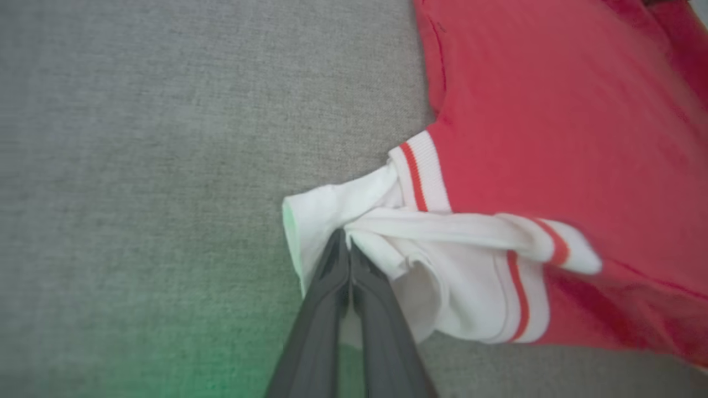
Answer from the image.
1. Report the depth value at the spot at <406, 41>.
0.149 meters
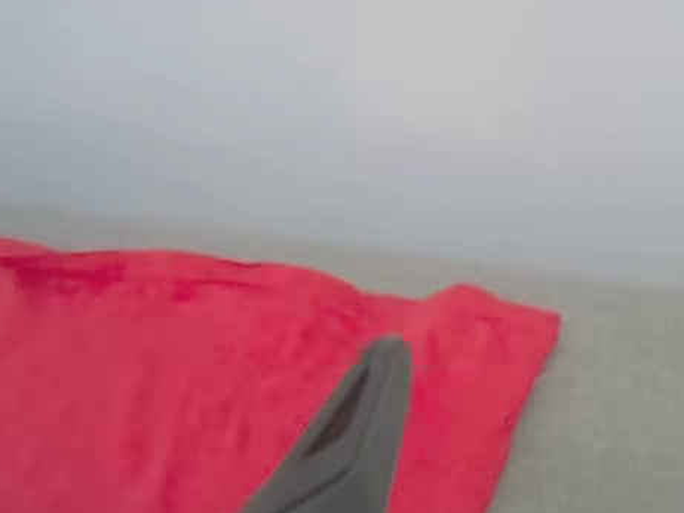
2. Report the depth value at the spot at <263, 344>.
0.383 meters
